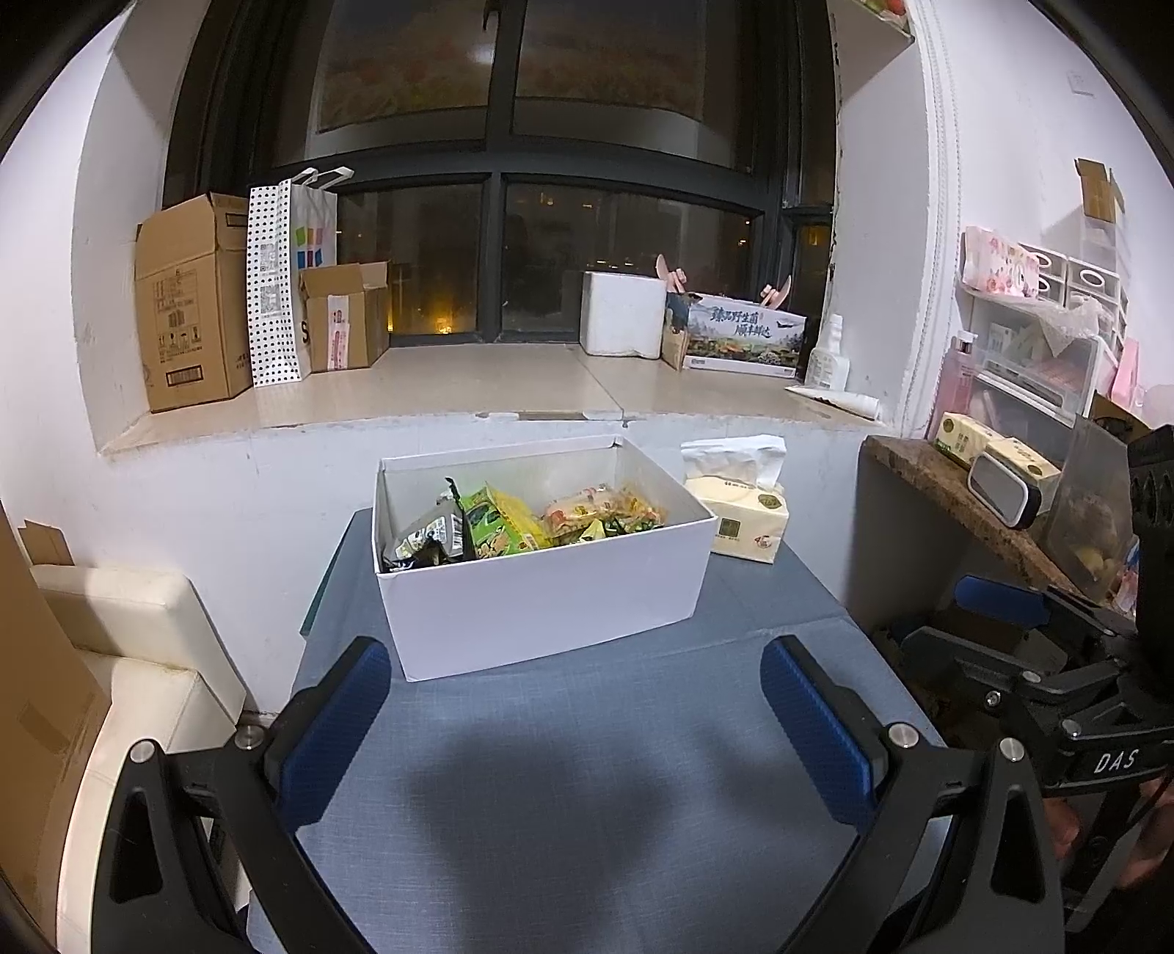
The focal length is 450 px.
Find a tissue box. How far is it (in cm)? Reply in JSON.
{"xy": [752, 518], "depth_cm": 50.4}
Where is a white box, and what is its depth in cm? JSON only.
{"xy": [483, 614], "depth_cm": 33.6}
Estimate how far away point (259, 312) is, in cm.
62.1
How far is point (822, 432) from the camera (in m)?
0.671
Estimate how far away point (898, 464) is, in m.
0.614
